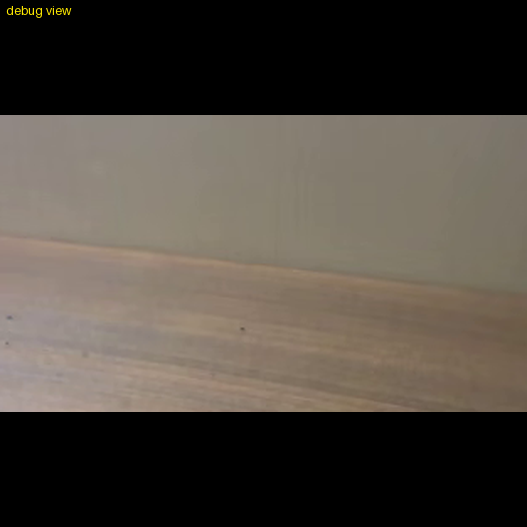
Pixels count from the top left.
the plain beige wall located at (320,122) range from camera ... 583mm.
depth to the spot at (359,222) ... 607mm.
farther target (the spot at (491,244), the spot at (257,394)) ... The spot at (491,244).
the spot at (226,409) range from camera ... 403mm.
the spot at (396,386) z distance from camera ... 422mm.
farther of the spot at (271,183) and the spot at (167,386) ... The spot at (271,183).
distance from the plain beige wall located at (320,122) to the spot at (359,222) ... 113mm.
